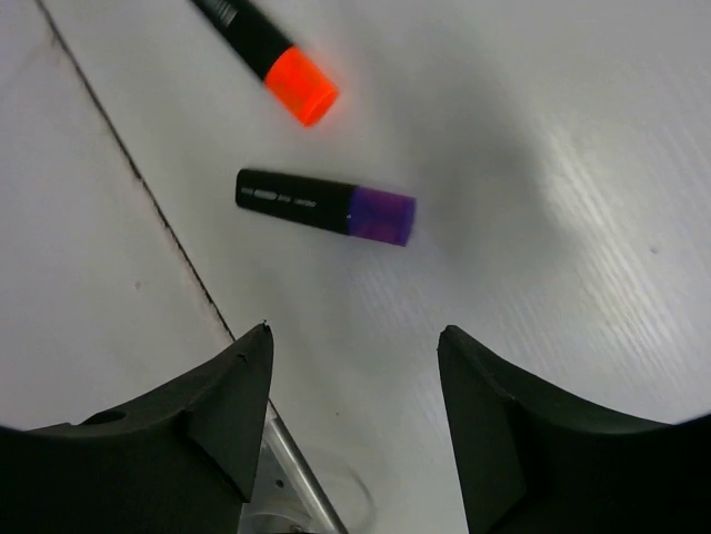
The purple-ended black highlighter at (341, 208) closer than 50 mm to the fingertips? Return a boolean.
False
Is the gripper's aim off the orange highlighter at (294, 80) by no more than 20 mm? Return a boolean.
False
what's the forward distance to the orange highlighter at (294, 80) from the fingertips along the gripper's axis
The forward offset of the orange highlighter at (294, 80) from the gripper's fingertips along the gripper's axis is 139 mm.
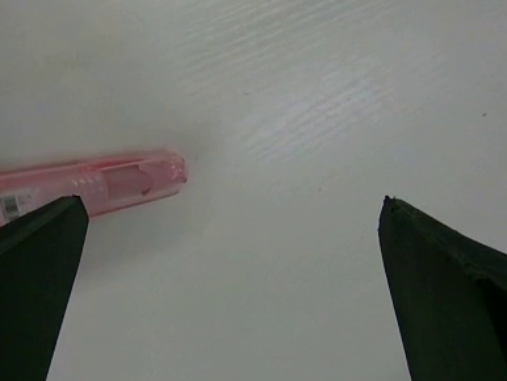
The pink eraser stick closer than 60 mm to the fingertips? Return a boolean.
False
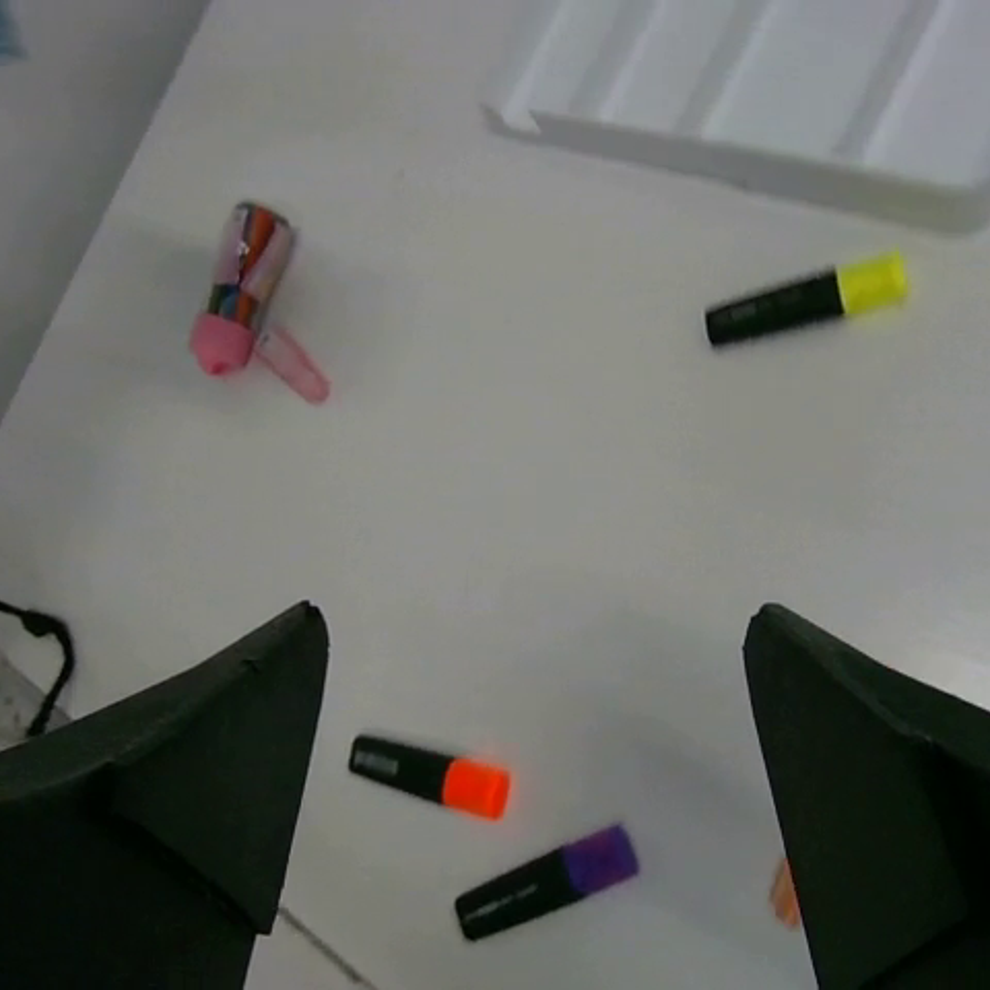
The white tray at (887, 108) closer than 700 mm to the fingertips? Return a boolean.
True
